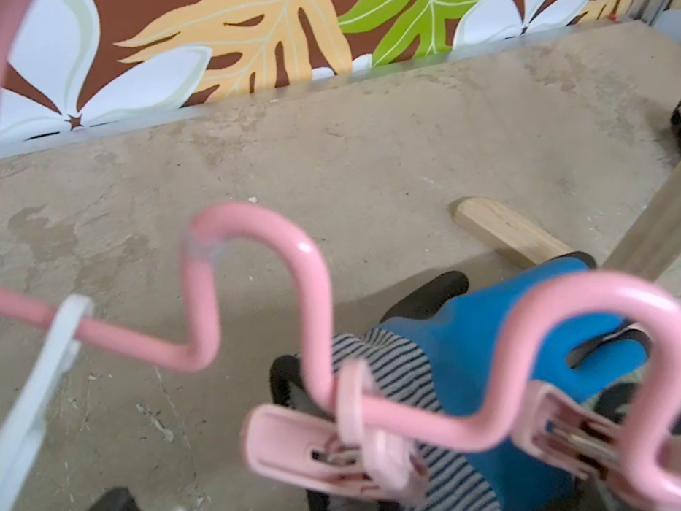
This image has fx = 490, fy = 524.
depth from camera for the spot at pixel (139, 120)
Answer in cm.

39.9

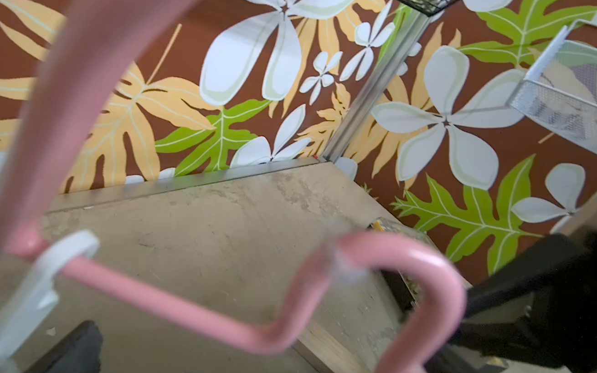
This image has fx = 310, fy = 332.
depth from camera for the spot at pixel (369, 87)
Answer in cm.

68.8

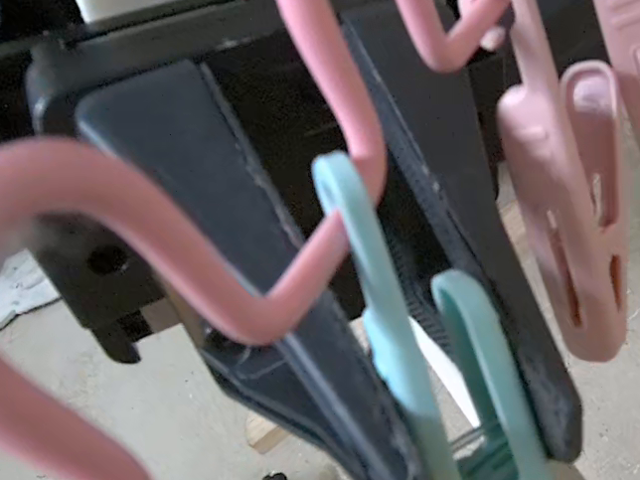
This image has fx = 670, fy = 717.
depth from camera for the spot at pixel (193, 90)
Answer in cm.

12.2

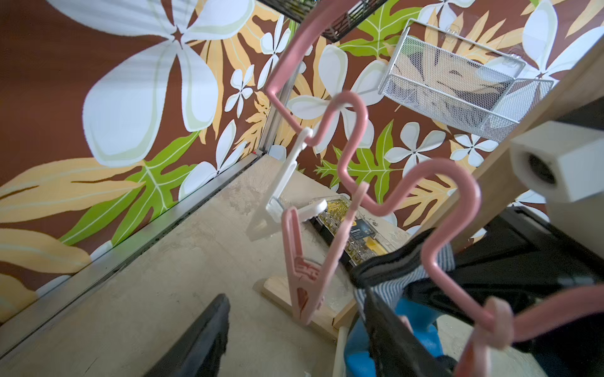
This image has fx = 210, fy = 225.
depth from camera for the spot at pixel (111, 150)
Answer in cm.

20.2

